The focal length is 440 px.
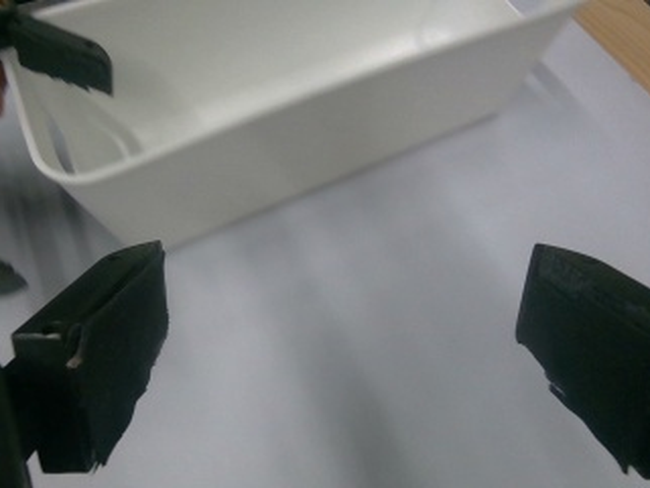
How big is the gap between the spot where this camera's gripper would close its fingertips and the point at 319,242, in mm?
150

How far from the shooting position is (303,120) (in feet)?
0.649

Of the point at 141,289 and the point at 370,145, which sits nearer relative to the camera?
the point at 141,289

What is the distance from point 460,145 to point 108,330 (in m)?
0.272

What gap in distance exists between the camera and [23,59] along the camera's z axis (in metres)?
0.181

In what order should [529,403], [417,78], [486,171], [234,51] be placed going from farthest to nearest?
[486,171] > [234,51] > [529,403] > [417,78]

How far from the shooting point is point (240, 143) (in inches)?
7.47

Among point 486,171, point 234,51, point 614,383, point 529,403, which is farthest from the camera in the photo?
point 486,171

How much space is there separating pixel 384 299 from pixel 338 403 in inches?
2.44

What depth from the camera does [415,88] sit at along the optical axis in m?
0.221

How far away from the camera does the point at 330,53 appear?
308 millimetres

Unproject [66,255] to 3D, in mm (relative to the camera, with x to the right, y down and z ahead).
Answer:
(-152, 7, 249)

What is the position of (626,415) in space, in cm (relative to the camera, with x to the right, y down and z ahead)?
(4.6, 2.6, 7.1)

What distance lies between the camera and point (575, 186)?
29.1 centimetres

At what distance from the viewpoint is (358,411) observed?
226 mm

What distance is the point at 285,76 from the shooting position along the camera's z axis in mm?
302

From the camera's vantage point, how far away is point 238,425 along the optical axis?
21.9 cm

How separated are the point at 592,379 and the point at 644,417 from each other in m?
0.010

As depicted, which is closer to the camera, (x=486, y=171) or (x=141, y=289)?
(x=141, y=289)

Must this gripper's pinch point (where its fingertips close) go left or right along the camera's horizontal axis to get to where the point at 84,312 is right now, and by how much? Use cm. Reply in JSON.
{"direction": "left", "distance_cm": 3.8}

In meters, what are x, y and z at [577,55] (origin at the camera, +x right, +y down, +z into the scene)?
(0.187, -0.139, 0.336)

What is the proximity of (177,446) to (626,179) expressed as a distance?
1.026ft

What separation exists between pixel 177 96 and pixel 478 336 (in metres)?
0.229

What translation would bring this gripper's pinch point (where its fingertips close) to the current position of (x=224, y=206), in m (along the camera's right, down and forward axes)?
(-0.056, -0.026, 0.120)

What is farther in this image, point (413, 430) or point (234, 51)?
point (234, 51)

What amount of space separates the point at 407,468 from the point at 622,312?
6.96 inches

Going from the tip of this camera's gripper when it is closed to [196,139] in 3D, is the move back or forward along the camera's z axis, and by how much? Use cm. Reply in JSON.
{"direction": "forward", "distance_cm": 5.9}
